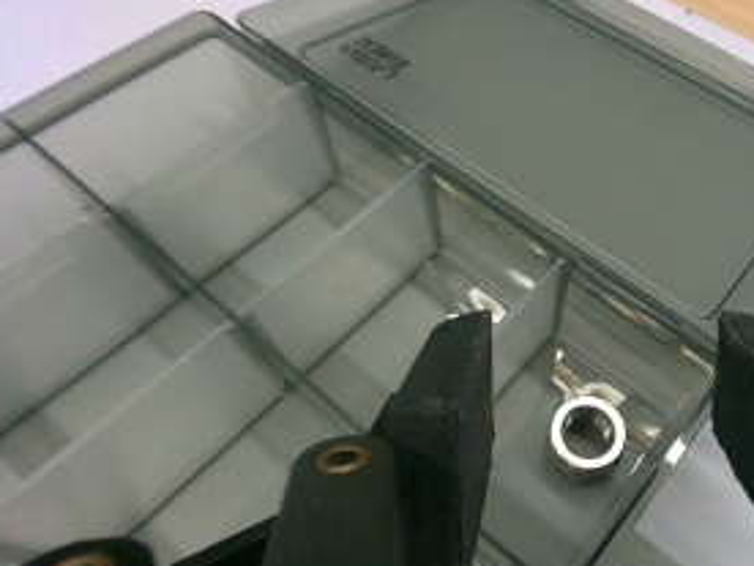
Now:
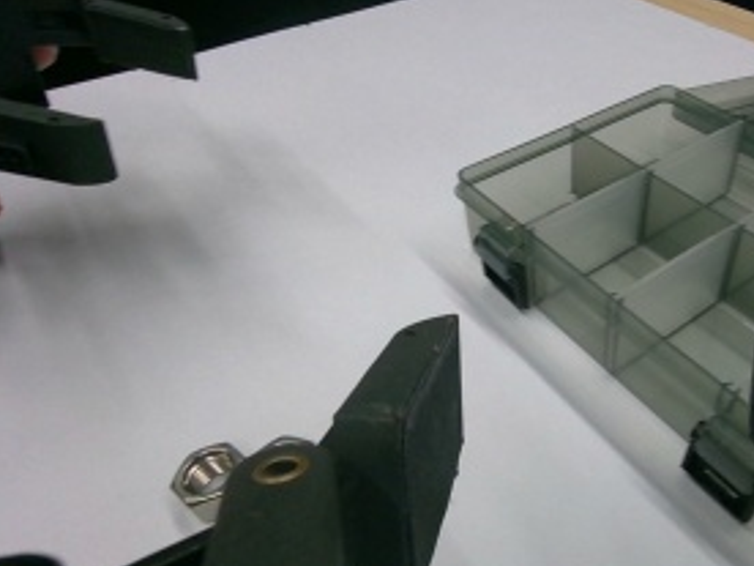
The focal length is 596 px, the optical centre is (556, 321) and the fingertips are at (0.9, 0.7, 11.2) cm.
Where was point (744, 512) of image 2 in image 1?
out of view
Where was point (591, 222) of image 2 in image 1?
[38, 310]
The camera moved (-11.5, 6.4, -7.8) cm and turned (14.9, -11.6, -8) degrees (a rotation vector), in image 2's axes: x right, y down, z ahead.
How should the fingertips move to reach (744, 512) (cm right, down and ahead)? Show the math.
Same point in image 1: out of view, so can't triangulate
Depth by eye ≈ 17.9 cm
Right of the camera = (x − centre x) × depth / focal length = (744 − 556) × 17.9 / 596 = 5.6 cm
Down from the camera = (y − centre y) × depth / focal length = (512 − 321) × 17.9 / 596 = 5.7 cm
Offset = (right, down, depth) − fingertips = (5.6, 5.7, 17.9) − (0.9, 0.7, 11.2) = (4.7, 5.0, 6.7) cm
If I closed now, would that point be between the fingertips? no
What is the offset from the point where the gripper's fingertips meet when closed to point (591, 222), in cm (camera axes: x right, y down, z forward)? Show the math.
Same point in image 1: (38, 310)
Lens distortion: small
With the camera's turn undone = (38, 310) rotated by (-14.9, 11.6, 8) degrees = (211, 402)
Parallax in x = 211 − 591 = -380 px
Pixels from centre = 211 − 556 = -345 px
Depth = (focal length × move right − pixels from centre × move ahead) / parallax = (596 × (-11.5) − (-345) × (-7.8)) / (-380) = (-6854 − 2691) / (-380) = -9545 / (-380) = 25.1 cm
Right of the camera = (x − centre x) × depth / focal length = (591 − 556) × 25.1 / 596 = 1.5 cm
Down from the camera = (y − centre y) × depth / focal length = (222 − 321) × 25.1 / 596 = -4.2 cm
Offset = (right, down, depth) − fingertips = (1.5, -4.2, 25.1) − (0.9, 0.7, 11.2) = (0.6, -4.9, 13.9) cm
If I closed now, would that point be between the fingertips? no
